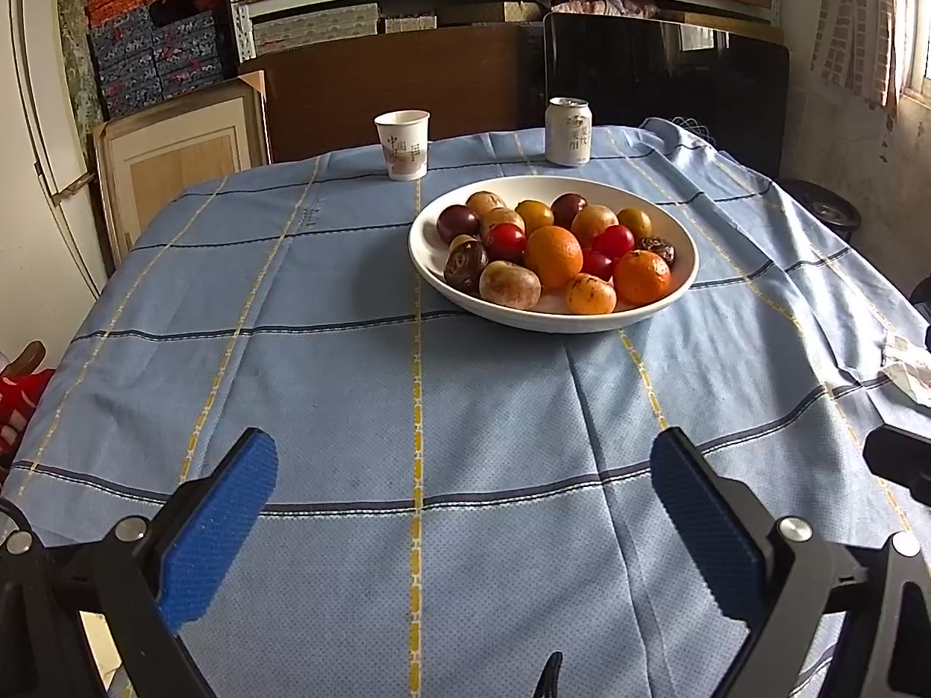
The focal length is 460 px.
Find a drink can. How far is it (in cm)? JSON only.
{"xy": [566, 118], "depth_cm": 57.3}
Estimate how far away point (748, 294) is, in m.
0.369
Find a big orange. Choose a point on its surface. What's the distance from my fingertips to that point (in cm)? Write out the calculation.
Where the fingertips would meet: pixel (461, 425), depth ≈ 13.1 cm
Big orange: pixel (641, 274), depth ≈ 33.2 cm
Forward = object depth − fingertip depth = 33.2 − 13.1 = 20.1 cm
Right of the fingertips ≈ 13.7 cm
Down from the fingertips ≈ -5.9 cm
Total distance = √(forward² + right² + down²) = √(20.1² + 13.7² + (-5.9)²) = 25.0 cm
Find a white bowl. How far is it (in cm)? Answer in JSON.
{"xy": [529, 186], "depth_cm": 49.4}
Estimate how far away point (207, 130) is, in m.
1.183
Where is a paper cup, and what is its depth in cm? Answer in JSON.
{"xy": [400, 129], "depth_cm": 55.4}
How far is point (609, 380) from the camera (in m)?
0.302
